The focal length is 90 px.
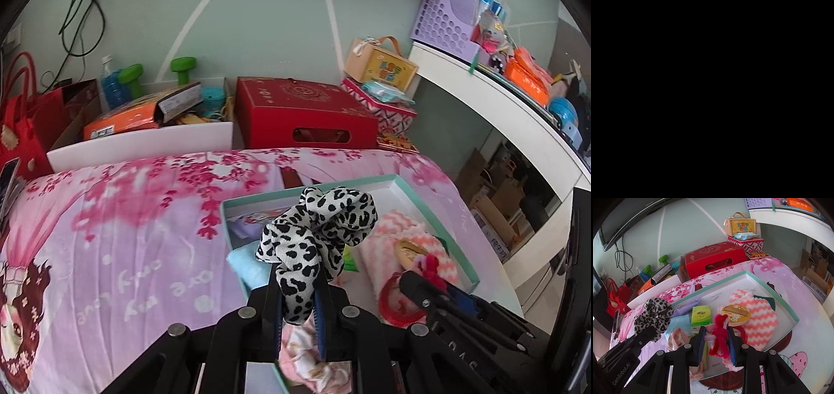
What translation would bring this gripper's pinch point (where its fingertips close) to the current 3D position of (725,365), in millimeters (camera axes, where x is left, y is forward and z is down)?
(-18, 4, 68)

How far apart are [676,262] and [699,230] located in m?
0.294

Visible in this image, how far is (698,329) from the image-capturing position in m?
0.205

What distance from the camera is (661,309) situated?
11.7 cm

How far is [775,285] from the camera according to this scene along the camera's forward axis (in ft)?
0.836

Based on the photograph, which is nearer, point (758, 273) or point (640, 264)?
point (758, 273)

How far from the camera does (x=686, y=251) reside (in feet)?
1.938

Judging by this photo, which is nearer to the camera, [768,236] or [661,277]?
[661,277]

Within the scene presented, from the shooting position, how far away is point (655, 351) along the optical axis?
21.2 cm

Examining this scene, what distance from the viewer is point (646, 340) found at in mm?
102

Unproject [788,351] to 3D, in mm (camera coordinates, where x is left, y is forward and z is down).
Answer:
(-161, 136, 102)

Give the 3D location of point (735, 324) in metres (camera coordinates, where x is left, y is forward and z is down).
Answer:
(-0.032, 0.144, 0.033)

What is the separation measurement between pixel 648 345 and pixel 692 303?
21.3 cm

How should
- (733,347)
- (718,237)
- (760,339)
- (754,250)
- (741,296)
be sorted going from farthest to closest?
(718,237)
(754,250)
(741,296)
(760,339)
(733,347)

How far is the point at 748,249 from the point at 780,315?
0.492 metres

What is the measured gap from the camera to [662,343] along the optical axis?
0.746ft

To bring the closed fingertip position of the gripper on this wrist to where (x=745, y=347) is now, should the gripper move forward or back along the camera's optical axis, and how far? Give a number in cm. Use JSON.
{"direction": "back", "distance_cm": 5.0}

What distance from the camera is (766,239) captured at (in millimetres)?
635

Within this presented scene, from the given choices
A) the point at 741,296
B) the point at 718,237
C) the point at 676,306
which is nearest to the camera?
the point at 741,296

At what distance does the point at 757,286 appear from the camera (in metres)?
0.273

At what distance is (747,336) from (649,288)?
488mm

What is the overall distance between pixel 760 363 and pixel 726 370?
122 millimetres

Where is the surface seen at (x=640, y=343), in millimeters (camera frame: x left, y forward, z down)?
(103, 88, 54)

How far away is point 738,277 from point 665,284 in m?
0.340

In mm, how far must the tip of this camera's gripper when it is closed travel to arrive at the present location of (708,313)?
96

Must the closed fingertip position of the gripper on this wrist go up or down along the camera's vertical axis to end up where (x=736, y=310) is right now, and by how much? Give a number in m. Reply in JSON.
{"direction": "up", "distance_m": 0.026}
